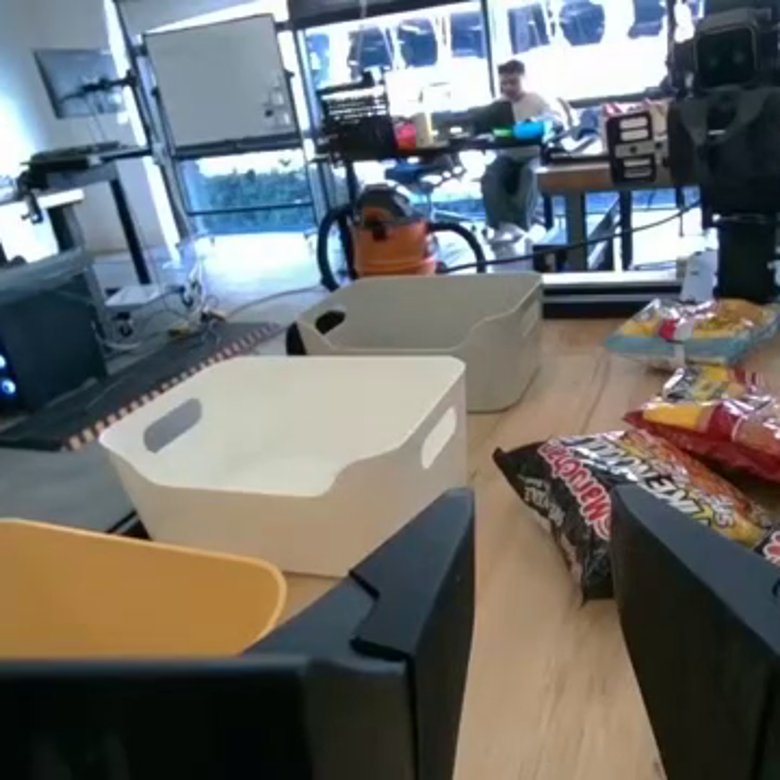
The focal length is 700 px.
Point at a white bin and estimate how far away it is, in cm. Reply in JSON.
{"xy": [291, 453], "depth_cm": 52.9}
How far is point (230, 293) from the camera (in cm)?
381.8
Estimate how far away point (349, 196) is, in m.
3.504
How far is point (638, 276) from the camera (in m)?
0.797
